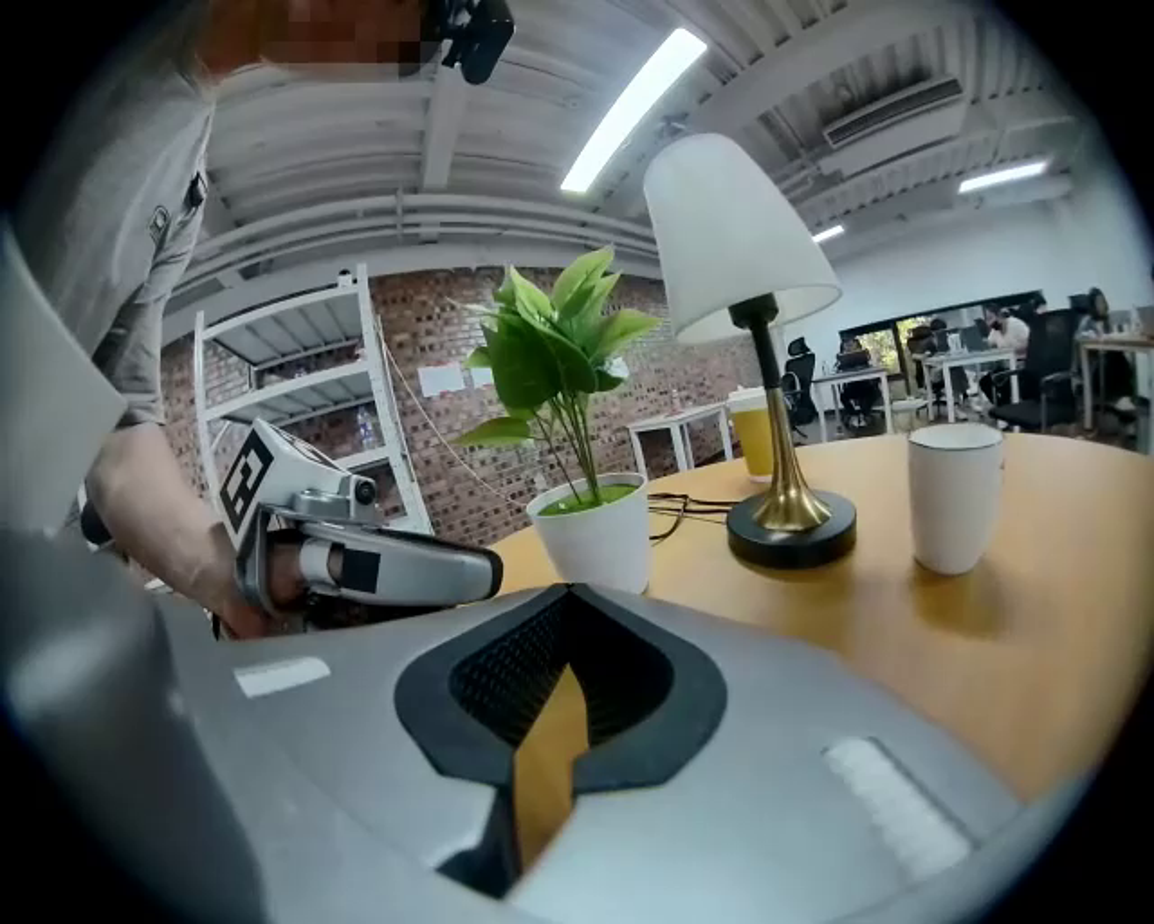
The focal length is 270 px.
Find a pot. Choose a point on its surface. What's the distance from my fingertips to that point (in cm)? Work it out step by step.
Where the fingertips would meet: pixel (555, 580), depth ≈ 10.7 cm
Pot: pixel (592, 529), depth ≈ 18.6 cm
Forward = object depth - fingertip depth = 18.6 - 10.7 = 7.9 cm
Right of the fingertips ≈ 2.1 cm
Down from the fingertips ≈ 0.1 cm
Straight-line distance = √(forward² + right² + down²) = √(7.9² + 2.1² + 0.1²) = 8.2 cm
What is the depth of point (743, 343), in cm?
392.5
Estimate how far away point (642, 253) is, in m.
2.53
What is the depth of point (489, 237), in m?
2.02
